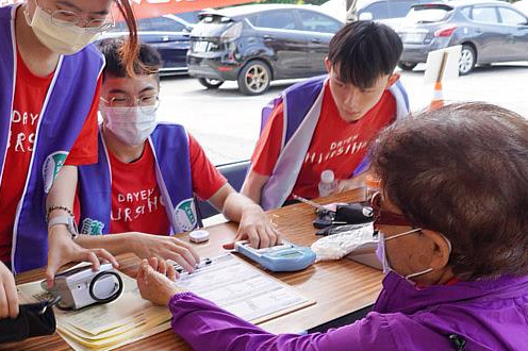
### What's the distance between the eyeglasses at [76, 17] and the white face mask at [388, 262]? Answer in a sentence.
Measured point to point, the eyeglasses at [76, 17] and the white face mask at [388, 262] are 0.62 metres apart.

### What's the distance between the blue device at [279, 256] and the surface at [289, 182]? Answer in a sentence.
Measured point to point, the blue device at [279, 256] and the surface at [289, 182] are 0.55 metres apart.

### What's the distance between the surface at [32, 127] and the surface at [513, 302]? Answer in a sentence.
Measured point to point, the surface at [32, 127] and the surface at [513, 302] are 0.82 metres apart.

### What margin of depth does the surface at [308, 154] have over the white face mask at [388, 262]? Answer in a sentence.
The distance from the camera to the surface at [308, 154] exceeds that to the white face mask at [388, 262] by 0.93 metres.

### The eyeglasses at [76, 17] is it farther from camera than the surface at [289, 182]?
no

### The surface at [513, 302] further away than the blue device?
no

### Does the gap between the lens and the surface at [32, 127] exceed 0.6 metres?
yes

